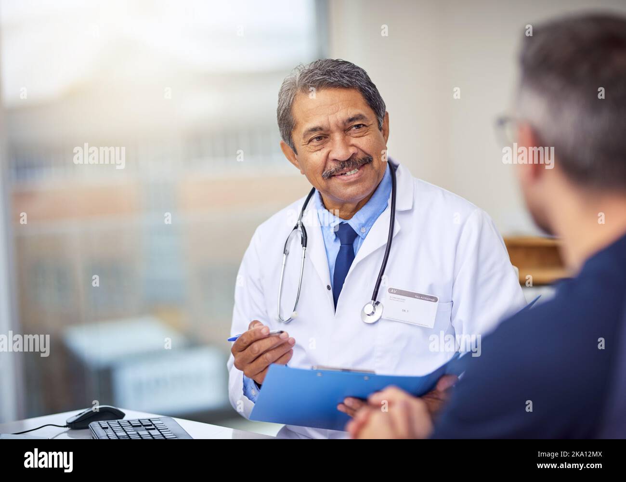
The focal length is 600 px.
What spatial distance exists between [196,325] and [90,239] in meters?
0.64

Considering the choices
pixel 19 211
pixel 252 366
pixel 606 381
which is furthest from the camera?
pixel 19 211

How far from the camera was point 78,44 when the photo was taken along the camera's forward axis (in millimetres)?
2627

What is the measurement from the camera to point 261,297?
1.58 metres

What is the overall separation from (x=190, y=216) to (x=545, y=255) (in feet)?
5.35

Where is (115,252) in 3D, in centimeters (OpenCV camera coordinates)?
(-90, 5, 273)

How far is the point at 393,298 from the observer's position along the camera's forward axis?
139 cm

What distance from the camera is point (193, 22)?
9.02ft

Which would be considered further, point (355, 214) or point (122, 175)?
point (122, 175)

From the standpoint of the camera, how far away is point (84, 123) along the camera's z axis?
2.65m

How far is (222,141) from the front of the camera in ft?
9.30

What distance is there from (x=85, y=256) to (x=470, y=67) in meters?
2.05

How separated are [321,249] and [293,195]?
1446 millimetres

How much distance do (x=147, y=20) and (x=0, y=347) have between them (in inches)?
62.7

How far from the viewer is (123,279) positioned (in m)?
2.76

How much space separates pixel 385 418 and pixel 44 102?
2.30 m

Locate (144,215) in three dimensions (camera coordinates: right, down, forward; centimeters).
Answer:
(-77, -12, 275)

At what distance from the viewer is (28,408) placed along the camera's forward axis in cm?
265

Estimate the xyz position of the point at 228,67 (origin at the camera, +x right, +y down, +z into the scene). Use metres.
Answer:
(-0.40, -0.82, 2.84)

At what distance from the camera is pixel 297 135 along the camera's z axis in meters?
1.49

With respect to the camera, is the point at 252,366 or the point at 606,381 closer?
the point at 606,381
